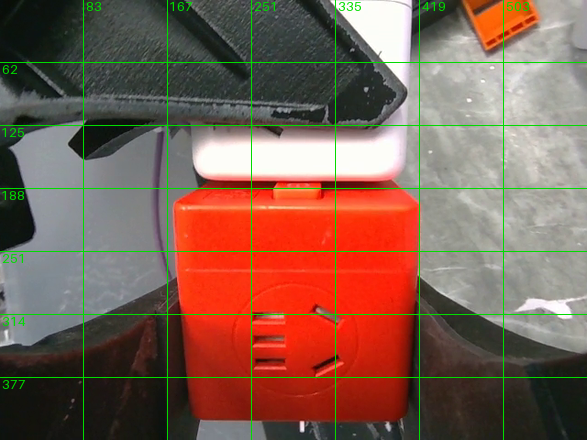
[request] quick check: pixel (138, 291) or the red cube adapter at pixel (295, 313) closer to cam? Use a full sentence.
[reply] Out of pixel (138, 291) and the red cube adapter at pixel (295, 313), closest to the camera is the red cube adapter at pixel (295, 313).
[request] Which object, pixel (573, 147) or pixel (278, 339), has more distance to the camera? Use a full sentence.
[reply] Ranking pixel (573, 147) and pixel (278, 339) by depth, the farther comes out as pixel (573, 147).
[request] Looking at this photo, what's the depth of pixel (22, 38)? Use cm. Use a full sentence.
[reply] Relative to the camera, pixel (22, 38) sits at a depth of 8.8 cm.
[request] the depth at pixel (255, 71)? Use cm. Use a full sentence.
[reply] The range from the camera to pixel (255, 71) is 8.7 cm.
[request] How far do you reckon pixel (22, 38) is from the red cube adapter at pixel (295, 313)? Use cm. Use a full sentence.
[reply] The vector from pixel (22, 38) to the red cube adapter at pixel (295, 313) has a length of 8.5 cm.
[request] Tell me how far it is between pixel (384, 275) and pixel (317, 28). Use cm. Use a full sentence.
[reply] The distance separating pixel (384, 275) and pixel (317, 28) is roughly 5.7 cm.
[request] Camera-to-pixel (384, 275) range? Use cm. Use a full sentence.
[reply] The distance from the camera to pixel (384, 275) is 9.2 cm.
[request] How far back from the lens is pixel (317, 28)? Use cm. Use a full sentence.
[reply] In this image, the depth of pixel (317, 28) is roughly 8.5 cm.
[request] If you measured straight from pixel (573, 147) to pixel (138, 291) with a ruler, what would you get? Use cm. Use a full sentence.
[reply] Pixel (573, 147) and pixel (138, 291) sit about 41.5 cm from each other.
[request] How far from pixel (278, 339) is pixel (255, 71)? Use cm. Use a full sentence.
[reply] Taking depth into account, pixel (255, 71) and pixel (278, 339) are 6.3 cm apart.
